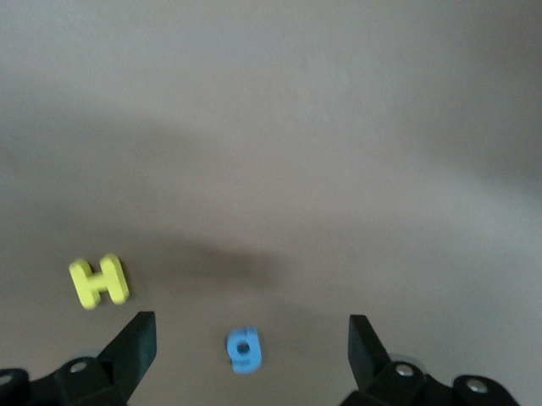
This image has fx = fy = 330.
The physical width of the small blue g-like letter comes out to 2.3 cm.
The estimated length of the small blue g-like letter is 3.4 cm.
From the lens, the small blue g-like letter is about 24.3 cm away.
